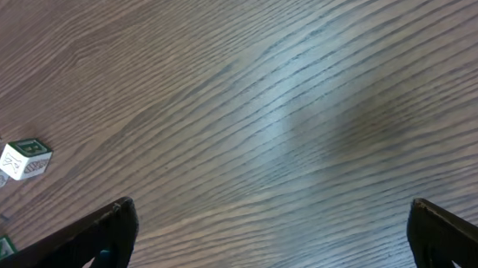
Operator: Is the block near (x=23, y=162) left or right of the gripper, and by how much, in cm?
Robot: About 26.0 centimeters to the left, I think.
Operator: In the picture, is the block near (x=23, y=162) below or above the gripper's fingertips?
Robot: The block near (x=23, y=162) appears above the gripper's fingertips in the picture.
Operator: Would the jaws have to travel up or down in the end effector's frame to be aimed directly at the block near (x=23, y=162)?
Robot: It's down in the gripper's frame.
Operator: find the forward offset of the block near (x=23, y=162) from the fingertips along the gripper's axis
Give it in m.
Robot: 0.169 meters forward.
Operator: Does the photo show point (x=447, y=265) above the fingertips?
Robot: No.
